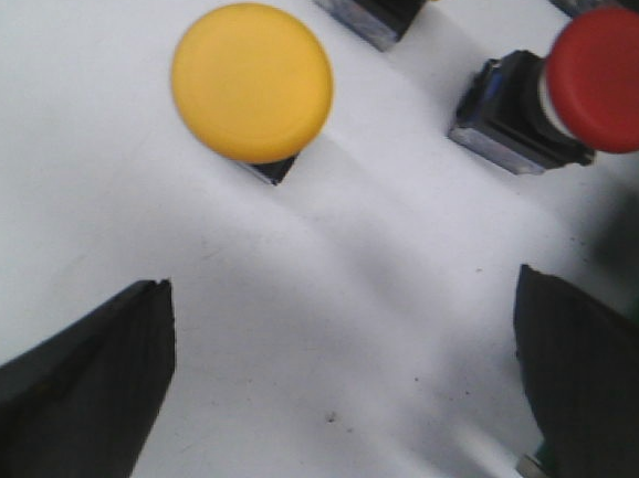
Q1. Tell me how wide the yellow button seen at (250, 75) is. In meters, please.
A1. Approximately 0.037 meters.

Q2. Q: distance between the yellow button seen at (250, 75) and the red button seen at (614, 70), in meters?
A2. Approximately 0.093 meters.

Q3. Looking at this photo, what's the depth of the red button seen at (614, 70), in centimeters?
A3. Approximately 14.2 centimeters.

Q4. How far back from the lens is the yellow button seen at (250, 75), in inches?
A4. Approximately 5.0 inches.

